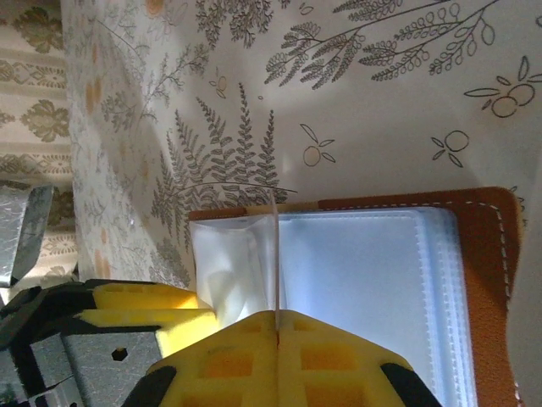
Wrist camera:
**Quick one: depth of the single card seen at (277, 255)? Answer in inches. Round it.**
The single card seen at (277, 255) sits about 5 inches away.

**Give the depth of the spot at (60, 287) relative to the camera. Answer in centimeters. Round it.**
About 18 centimeters from the camera.

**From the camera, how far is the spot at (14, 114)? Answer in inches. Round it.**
I'd estimate 20 inches.

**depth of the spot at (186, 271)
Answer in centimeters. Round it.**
I'd say 22 centimeters.

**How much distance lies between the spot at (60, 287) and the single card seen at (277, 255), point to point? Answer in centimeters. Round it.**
Best guess: 13 centimeters.

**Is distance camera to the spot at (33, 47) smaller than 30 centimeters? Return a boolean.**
False

